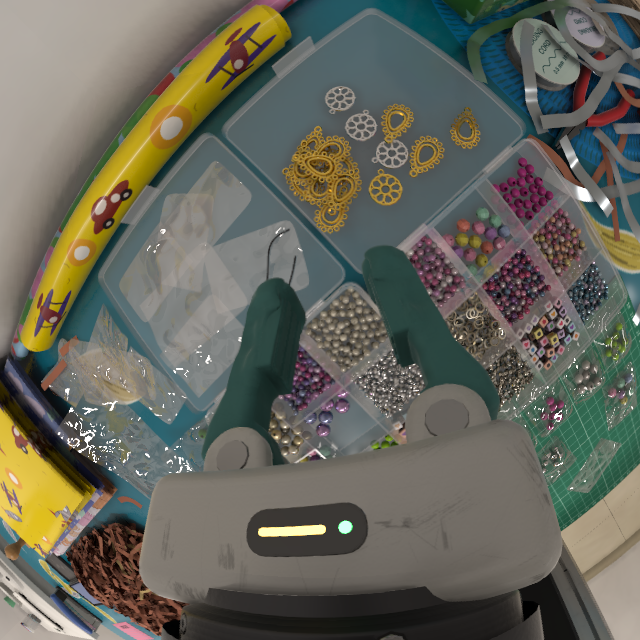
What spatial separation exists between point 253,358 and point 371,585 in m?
0.07

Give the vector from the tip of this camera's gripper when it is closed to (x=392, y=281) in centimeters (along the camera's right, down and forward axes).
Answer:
(1.8, 0.0, -2.3)

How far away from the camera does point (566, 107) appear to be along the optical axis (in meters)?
0.15

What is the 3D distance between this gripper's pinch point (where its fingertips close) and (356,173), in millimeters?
81

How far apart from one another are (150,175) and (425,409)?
20.8cm

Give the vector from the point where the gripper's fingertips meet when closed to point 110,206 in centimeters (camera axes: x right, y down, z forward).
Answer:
(-13.9, -6.0, 4.9)

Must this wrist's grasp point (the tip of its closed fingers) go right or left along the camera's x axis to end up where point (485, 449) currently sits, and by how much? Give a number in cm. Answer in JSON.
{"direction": "right", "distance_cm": 1.9}

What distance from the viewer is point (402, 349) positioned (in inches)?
3.52

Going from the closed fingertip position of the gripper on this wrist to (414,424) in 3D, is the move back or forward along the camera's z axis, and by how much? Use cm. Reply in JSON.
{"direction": "back", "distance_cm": 5.9}

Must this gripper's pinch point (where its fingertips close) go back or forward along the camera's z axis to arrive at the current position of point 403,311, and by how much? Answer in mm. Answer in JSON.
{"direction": "back", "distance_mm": 33}

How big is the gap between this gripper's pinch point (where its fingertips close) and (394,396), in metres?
0.11

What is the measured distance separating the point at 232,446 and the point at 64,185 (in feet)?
0.72

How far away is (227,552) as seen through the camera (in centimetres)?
4.1

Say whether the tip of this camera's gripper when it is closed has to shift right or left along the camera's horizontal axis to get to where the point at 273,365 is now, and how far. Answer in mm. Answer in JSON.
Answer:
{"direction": "left", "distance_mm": 18}

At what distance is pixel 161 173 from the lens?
190 mm

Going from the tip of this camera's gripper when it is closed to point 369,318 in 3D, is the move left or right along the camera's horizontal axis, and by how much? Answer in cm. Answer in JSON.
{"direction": "right", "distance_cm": 2.4}

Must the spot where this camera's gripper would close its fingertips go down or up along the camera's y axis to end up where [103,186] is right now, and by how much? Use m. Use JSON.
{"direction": "up", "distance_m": 0.071}

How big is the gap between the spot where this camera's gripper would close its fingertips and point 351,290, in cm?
6.8

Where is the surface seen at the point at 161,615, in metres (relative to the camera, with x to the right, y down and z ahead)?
(-0.201, 0.376, 0.261)

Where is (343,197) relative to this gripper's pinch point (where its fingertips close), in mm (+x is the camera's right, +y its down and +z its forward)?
(8, -53, 44)
